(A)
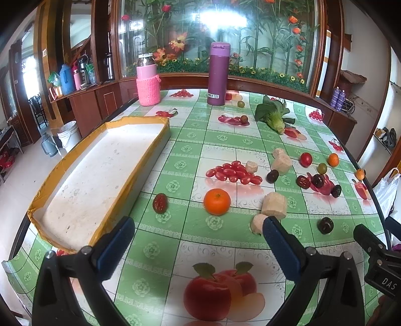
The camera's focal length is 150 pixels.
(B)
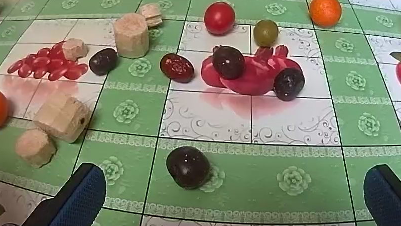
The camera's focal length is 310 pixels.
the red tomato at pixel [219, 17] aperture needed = 30 mm
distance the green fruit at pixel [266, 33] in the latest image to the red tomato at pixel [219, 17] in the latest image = 46 mm
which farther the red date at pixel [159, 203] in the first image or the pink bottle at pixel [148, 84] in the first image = the pink bottle
